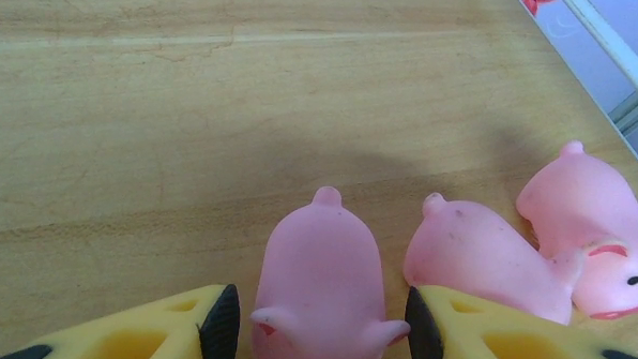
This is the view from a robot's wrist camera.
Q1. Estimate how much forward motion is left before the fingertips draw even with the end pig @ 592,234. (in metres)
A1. 0.018 m.

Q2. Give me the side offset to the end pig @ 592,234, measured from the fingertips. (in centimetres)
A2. 7.1 cm right.

